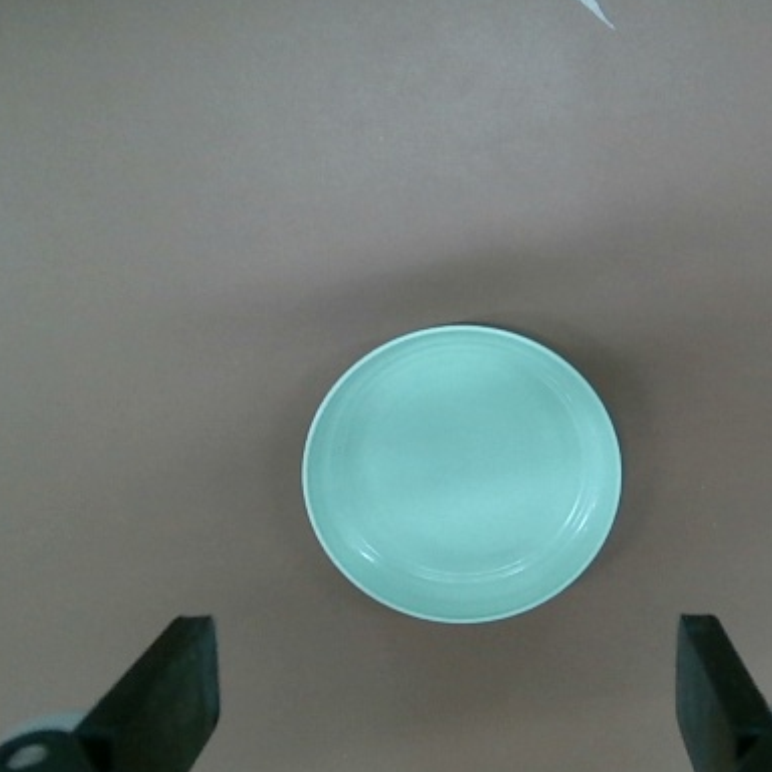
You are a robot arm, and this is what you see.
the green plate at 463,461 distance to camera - 0.507 meters
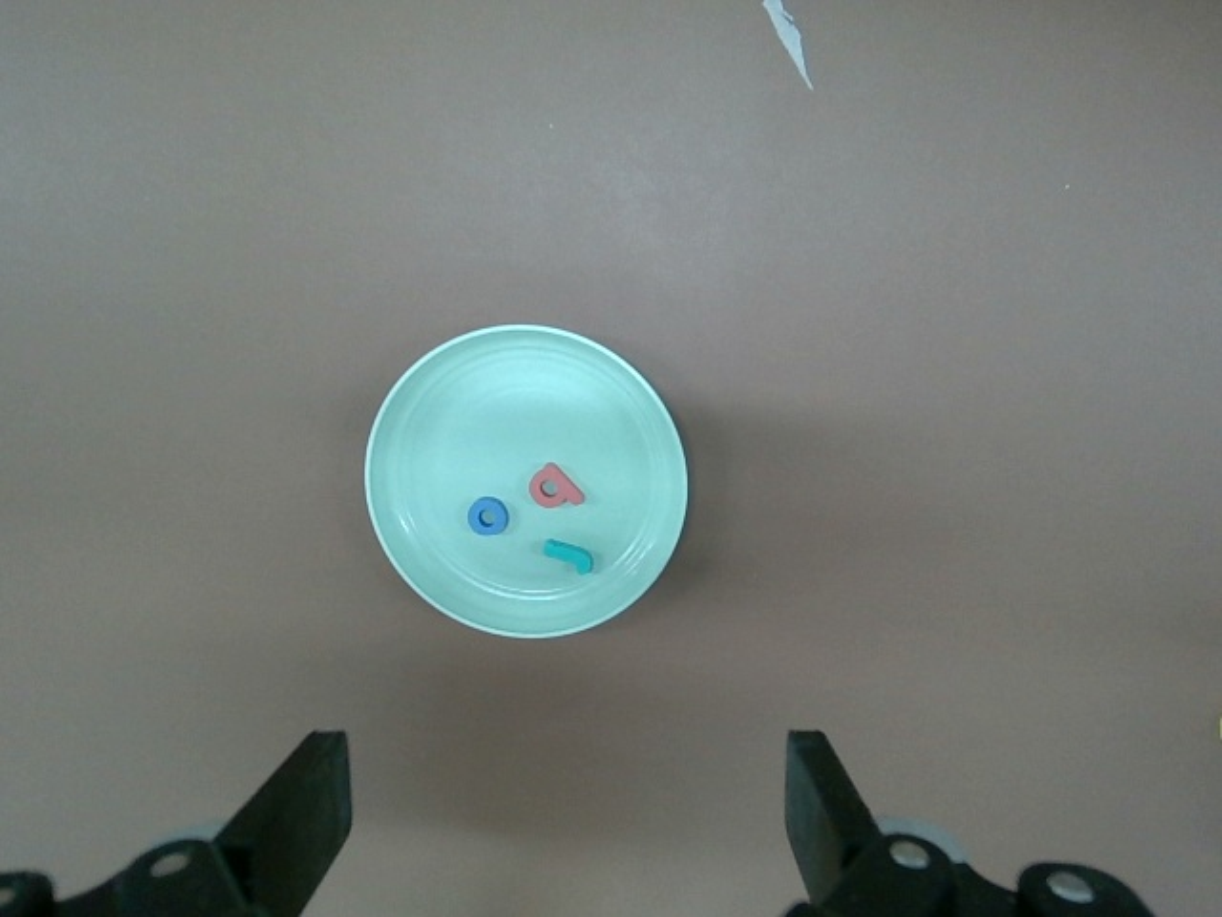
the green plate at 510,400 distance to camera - 0.465 meters
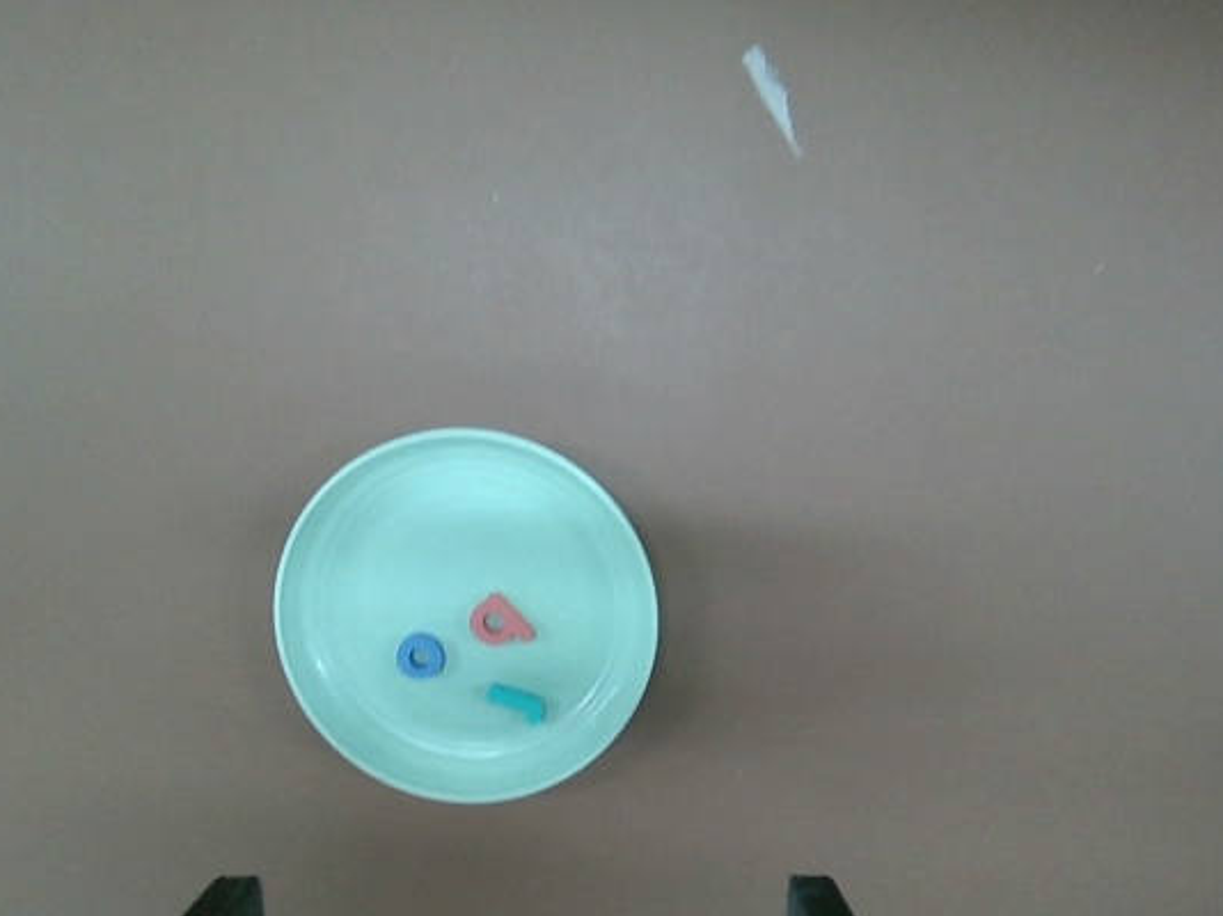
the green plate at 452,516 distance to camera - 0.470 meters
